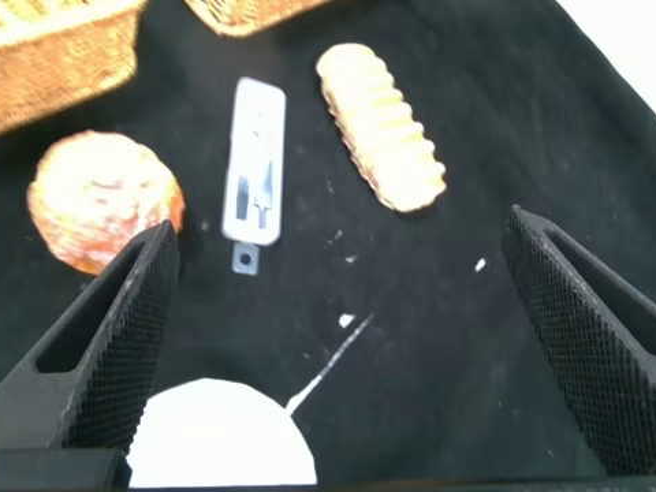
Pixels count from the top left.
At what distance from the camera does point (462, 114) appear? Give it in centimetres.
44.3
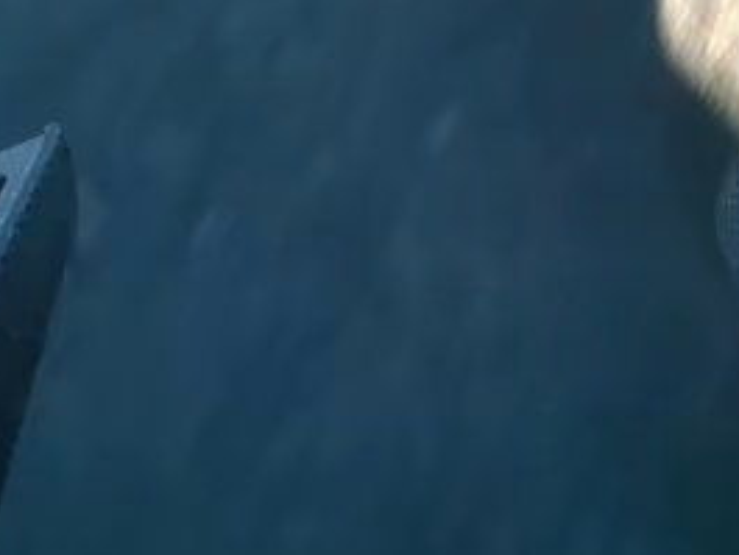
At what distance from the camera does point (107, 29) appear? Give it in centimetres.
28.6
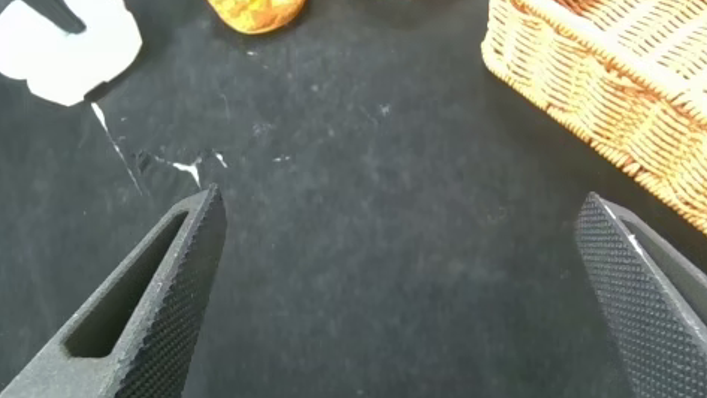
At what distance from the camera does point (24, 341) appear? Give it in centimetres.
28.5
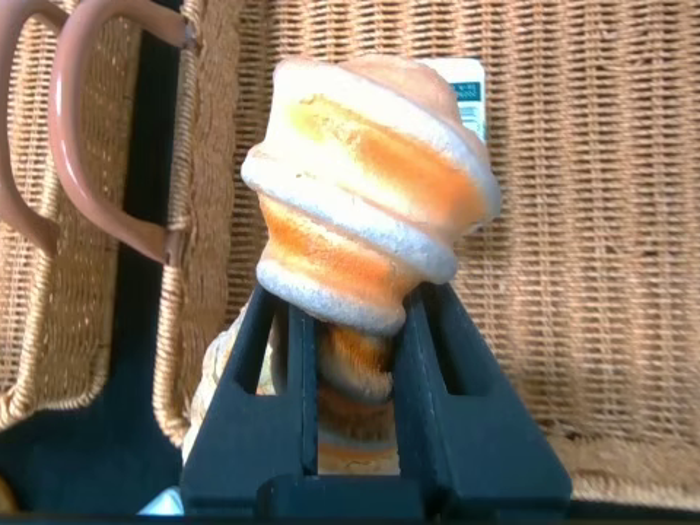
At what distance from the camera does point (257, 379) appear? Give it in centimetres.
8.3
